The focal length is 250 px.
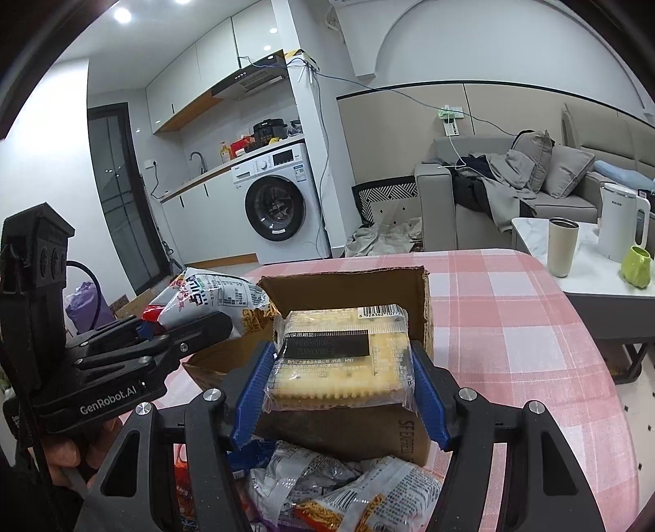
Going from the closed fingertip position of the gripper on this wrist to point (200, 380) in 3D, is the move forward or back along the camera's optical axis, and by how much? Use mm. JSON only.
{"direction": "forward", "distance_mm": 61}

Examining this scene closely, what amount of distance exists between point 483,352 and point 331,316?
0.764 feet

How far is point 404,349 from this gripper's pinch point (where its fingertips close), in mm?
34

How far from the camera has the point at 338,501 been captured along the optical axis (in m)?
0.118

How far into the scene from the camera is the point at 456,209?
1640 mm

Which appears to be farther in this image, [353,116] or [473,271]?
[353,116]

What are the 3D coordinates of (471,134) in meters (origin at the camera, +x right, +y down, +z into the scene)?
(1.429, -1.612, 2.076)

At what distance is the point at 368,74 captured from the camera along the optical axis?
2.104 metres

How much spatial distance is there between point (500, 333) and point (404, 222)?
2.631m

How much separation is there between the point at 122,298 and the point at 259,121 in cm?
247.5

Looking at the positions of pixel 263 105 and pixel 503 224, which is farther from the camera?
pixel 263 105

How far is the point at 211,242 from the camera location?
261.2 cm

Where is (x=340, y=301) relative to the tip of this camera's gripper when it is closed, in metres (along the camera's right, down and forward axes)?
(0.001, -0.017, 0.174)

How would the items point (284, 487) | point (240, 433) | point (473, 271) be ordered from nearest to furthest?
point (240, 433), point (284, 487), point (473, 271)

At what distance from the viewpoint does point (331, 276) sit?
0.954 feet

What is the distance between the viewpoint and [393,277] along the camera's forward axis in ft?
0.870

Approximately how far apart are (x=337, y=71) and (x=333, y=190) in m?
1.631

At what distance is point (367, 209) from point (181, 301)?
110.16 inches

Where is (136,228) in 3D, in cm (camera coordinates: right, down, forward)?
(-227.1, -63.7, 209.6)

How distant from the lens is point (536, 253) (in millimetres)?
619

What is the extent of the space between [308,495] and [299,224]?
7.191 feet

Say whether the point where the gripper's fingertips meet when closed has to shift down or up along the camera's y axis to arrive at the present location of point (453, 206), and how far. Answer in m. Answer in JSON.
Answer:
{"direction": "up", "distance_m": 0.605}

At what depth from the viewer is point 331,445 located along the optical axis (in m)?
0.171

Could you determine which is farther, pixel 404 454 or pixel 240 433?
pixel 404 454

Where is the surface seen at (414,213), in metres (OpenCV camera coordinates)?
(0.852, -0.796, 2.659)

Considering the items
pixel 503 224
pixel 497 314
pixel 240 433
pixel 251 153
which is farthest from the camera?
pixel 251 153

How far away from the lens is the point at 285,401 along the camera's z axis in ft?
0.328
